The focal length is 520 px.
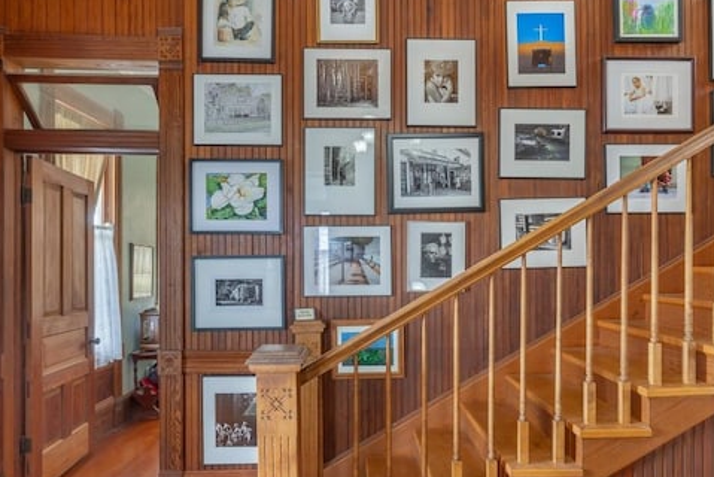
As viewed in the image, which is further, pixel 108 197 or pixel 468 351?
pixel 108 197

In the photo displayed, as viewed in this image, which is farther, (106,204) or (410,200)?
(106,204)

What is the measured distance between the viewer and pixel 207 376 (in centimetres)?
316

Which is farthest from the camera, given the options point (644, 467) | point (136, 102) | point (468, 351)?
point (136, 102)

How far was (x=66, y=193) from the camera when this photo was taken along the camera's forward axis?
148 inches

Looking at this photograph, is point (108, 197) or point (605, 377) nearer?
point (605, 377)

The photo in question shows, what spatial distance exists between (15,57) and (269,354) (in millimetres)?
2651

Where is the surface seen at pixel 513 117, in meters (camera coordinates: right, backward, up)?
(0.97, -3.24, 0.75)

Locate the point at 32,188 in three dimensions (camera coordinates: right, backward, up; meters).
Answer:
(-2.03, -3.35, 0.31)

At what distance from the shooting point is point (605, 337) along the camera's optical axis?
294cm

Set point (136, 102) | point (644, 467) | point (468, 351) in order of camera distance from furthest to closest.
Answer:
point (136, 102) > point (468, 351) > point (644, 467)

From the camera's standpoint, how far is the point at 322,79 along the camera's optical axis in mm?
3262

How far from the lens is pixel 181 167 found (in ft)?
10.5

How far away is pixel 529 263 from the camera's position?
319 centimetres

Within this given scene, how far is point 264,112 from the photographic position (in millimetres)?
3250

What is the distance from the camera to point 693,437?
6.89 feet

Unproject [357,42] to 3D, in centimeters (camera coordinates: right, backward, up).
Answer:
(0, -326, 120)

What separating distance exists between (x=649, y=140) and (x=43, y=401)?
13.7 ft

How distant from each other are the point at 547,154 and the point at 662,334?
1.34m

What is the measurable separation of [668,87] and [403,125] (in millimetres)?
1666

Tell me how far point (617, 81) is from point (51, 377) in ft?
13.5

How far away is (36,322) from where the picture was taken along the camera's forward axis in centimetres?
333

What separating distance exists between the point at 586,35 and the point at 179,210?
107 inches
